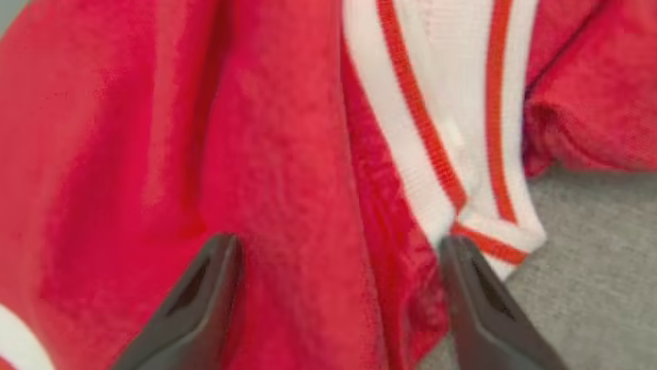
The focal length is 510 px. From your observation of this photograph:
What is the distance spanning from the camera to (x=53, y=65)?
0.122 metres

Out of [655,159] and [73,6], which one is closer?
[655,159]

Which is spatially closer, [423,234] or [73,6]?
[423,234]

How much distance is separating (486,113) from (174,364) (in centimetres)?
7.5

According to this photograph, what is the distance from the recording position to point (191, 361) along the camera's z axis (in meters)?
0.076

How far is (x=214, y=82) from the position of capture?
0.114 m

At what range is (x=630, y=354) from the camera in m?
0.099

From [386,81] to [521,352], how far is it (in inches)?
2.26

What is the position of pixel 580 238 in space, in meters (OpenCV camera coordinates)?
(0.057, 0.012, 0.112)

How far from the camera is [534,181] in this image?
0.396ft

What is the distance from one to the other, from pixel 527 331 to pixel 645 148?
5.2cm

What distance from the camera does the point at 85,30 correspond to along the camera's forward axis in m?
0.123

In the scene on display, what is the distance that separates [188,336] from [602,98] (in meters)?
0.091

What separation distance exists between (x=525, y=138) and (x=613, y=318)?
4.3 centimetres

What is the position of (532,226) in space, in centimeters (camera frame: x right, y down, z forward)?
(4.4, 0.9, 10.8)

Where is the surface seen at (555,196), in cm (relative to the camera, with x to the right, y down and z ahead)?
(5.3, 0.3, 11.8)

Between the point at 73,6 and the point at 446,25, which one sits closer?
the point at 446,25

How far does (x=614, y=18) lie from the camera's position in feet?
0.340

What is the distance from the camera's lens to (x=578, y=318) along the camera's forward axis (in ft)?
0.342

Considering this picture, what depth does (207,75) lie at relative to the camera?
0.370 feet

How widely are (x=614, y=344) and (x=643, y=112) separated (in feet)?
0.157
